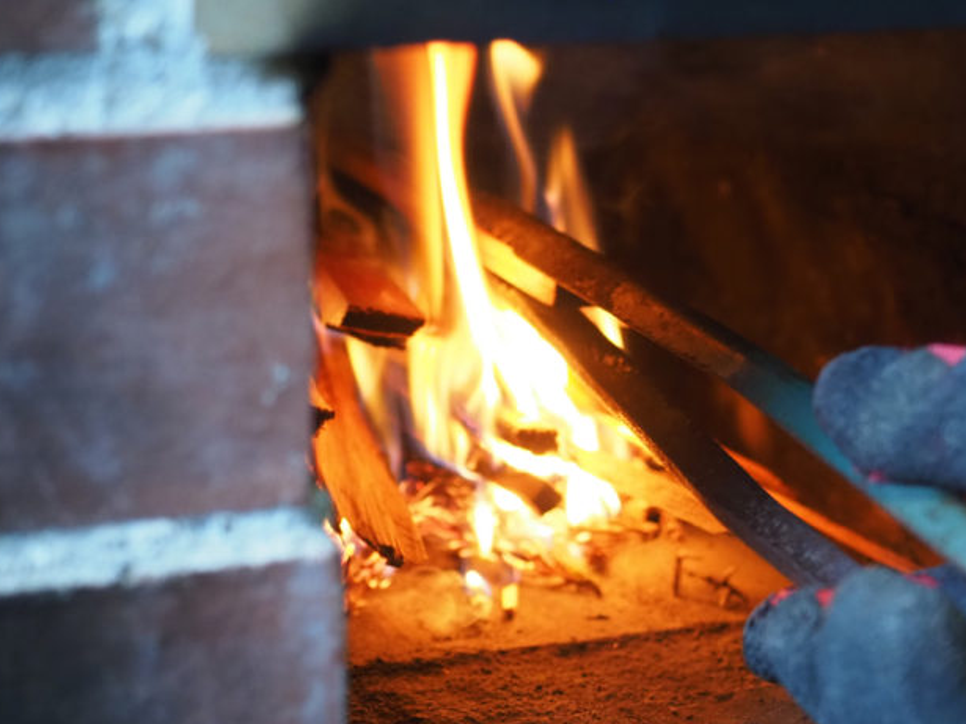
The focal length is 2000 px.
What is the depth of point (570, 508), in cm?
94.0
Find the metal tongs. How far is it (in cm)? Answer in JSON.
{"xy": [922, 509], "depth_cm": 63.4}
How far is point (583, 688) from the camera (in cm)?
83.0
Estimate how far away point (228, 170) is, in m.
0.600
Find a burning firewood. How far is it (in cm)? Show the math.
Location: (360, 464)
Edges: (318, 336), (396, 564)
Apparent span = √((396 - 318)² + (564 - 336)²) = 241 px
Physical span ≈ 10.5 cm
Distance from the camera = focal length × physical span / apparent span = 2000 × 10.5 / 241 = 87.1 cm
